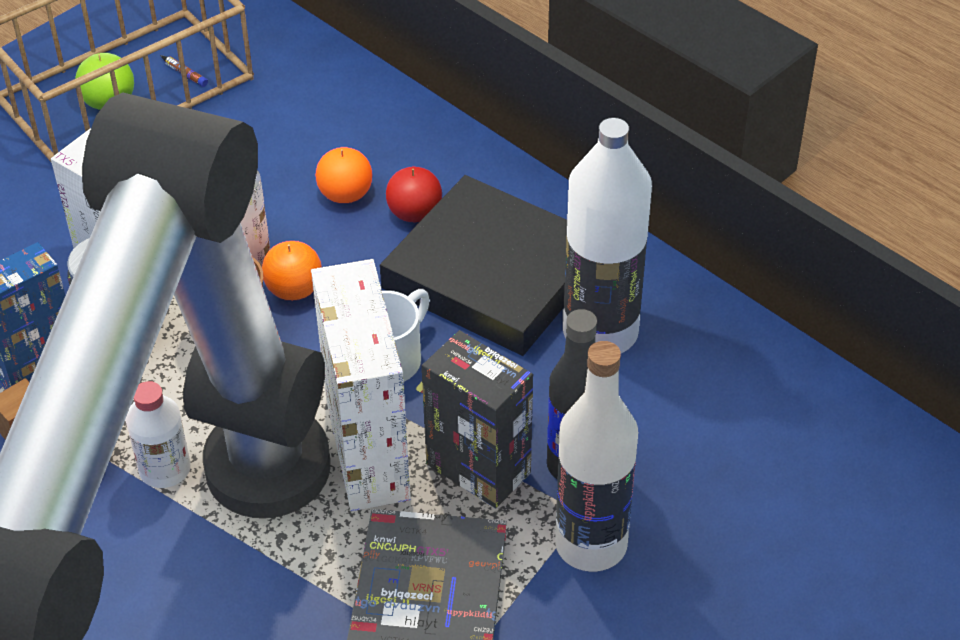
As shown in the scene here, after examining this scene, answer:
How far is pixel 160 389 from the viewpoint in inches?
71.86

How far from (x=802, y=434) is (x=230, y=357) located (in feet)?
2.146

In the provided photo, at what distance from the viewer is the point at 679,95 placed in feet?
9.940

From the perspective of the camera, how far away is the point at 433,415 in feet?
6.038

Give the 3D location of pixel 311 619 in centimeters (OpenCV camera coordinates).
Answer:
(-17.1, 30.4, 178.7)

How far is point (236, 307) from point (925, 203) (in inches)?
72.98

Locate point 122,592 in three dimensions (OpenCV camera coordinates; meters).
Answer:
(-0.367, 0.280, 1.810)

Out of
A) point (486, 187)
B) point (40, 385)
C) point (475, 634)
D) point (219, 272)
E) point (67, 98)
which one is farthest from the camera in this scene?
point (67, 98)

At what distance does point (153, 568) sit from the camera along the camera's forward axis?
1.830m

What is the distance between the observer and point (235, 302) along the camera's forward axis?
5.278 ft

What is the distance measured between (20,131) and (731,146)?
1.253m

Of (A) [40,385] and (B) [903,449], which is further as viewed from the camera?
(B) [903,449]

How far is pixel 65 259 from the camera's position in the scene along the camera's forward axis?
2.129m

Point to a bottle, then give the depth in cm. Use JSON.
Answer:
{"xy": [608, 236], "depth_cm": 187.3}

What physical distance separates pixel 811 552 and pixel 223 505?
0.621 metres

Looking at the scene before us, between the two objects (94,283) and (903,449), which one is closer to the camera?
(94,283)

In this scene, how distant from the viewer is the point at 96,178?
57.10 inches

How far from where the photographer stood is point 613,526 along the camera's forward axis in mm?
1771
